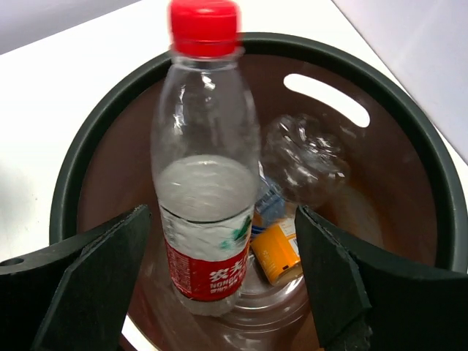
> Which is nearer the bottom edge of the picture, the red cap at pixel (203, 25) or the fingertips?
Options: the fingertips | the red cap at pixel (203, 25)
the fingertips
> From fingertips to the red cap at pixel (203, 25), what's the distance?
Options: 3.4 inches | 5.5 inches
3.4 inches
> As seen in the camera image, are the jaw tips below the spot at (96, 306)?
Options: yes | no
no
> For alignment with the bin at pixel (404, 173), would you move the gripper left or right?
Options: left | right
right
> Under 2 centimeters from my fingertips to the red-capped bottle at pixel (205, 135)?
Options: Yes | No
No
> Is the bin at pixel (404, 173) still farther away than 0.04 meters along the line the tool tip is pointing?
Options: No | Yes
No
